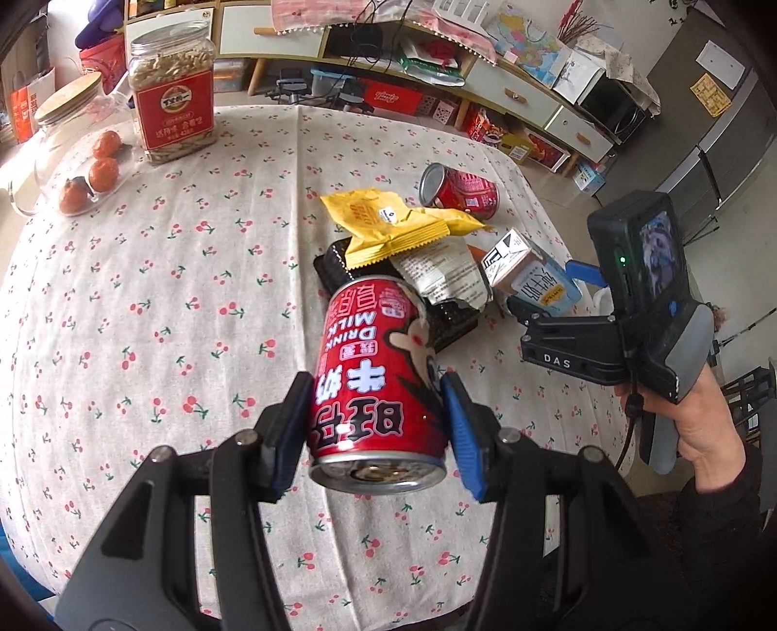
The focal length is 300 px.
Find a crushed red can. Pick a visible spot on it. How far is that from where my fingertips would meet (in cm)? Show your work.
Where the fingertips would meet: at (375, 382), depth ≈ 13.1 cm
Crushed red can: at (376, 439), depth ≈ 8.1 cm
Forward = object depth - fingertip depth = 8.1 - 13.1 = -5.0 cm
Right of the fingertips ≈ 0.0 cm
Down from the fingertips ≈ 0.5 cm
Straight-line distance = sqrt(forward^2 + right^2 + down^2) = sqrt((-5.0)^2 + 0.0^2 + 0.5^2) = 5.0 cm
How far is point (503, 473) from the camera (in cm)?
6.6
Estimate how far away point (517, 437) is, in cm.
7.4
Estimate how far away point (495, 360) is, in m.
0.254
